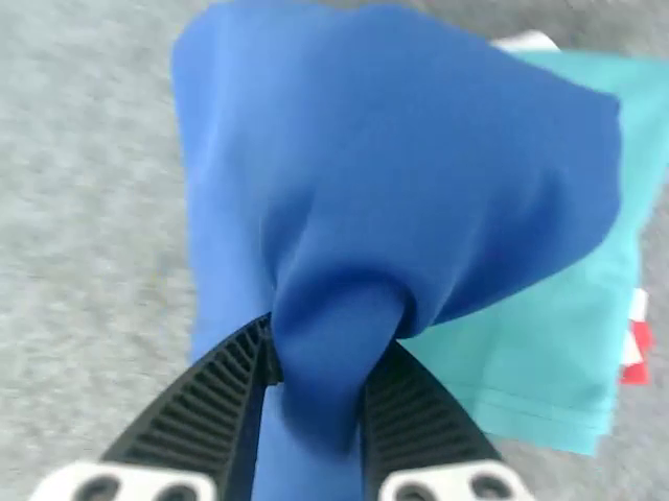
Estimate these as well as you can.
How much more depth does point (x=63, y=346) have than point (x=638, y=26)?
4.7cm

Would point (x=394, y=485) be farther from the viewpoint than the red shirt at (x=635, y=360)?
No

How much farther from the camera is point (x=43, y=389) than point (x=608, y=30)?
5.0cm

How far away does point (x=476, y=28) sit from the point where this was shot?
24.4cm

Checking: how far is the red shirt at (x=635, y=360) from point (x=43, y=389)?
32.9cm

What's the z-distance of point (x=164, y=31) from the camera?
26.1cm

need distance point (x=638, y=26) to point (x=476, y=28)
8.0cm

